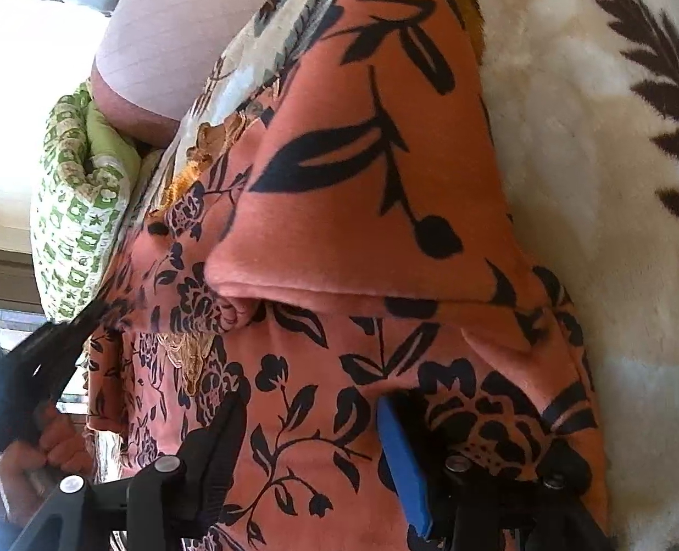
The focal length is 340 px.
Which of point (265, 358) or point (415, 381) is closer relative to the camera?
point (415, 381)

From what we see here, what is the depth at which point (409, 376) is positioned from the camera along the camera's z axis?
0.364 feet

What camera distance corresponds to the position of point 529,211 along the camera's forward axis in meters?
0.097

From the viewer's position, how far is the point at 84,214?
40.3cm

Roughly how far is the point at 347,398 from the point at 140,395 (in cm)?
29.9

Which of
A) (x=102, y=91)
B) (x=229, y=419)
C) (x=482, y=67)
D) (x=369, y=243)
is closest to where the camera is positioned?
(x=369, y=243)

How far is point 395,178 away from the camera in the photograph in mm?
69

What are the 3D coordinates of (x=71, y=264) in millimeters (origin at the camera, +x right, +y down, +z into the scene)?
(-464, -33, 453)

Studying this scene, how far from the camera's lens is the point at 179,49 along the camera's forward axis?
0.344 metres

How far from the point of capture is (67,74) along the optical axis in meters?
0.493

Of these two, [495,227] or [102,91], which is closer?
[495,227]

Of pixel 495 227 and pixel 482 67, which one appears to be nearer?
pixel 495 227

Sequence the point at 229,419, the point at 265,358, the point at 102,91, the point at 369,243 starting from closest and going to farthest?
1. the point at 369,243
2. the point at 229,419
3. the point at 265,358
4. the point at 102,91

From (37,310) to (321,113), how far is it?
4.376ft

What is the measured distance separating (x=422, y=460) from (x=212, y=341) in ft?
0.553

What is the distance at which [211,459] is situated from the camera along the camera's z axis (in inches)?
2.83

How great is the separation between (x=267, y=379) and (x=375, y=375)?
6.6cm

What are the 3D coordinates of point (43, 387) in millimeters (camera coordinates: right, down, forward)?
(-244, 87, 187)

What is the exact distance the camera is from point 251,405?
0.166 meters

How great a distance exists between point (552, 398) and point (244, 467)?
0.511 feet

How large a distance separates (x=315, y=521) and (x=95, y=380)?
370 mm

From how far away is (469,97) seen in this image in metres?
0.078

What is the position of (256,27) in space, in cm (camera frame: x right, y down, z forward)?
(-8.2, -27.9, 29.1)
